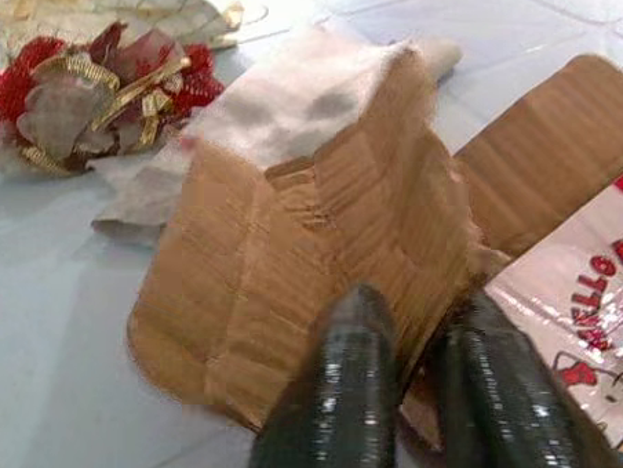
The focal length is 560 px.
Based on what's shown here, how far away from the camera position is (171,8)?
0.258m

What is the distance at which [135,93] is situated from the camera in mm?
195

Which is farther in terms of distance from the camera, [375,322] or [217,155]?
[217,155]

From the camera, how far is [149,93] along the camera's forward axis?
0.649 ft

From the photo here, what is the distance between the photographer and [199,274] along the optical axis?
4.98 inches

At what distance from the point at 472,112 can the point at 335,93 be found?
50mm

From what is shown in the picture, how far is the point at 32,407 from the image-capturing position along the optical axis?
117mm

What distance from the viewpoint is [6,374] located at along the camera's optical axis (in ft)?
0.410

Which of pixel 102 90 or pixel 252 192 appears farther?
pixel 102 90

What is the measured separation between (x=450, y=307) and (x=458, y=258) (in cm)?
1.2

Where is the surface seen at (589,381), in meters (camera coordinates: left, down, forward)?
(-0.050, 0.027, 0.096)

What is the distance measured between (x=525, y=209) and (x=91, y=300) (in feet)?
0.338

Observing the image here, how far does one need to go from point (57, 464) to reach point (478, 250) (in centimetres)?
9.0

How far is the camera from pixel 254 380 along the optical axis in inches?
4.19

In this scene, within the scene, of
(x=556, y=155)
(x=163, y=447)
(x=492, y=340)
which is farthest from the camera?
(x=556, y=155)

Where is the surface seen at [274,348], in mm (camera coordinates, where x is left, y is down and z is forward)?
(7, 23, 112)

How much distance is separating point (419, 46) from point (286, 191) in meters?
0.115

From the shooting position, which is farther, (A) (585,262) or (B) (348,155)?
(B) (348,155)

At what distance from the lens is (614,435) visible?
8.6 centimetres

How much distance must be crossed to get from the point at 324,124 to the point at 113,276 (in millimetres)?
86

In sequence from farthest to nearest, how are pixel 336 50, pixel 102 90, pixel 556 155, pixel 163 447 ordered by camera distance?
pixel 336 50 → pixel 102 90 → pixel 556 155 → pixel 163 447

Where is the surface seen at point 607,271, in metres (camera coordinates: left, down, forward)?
(-0.064, 0.008, 0.116)

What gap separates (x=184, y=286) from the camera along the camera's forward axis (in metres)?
0.125
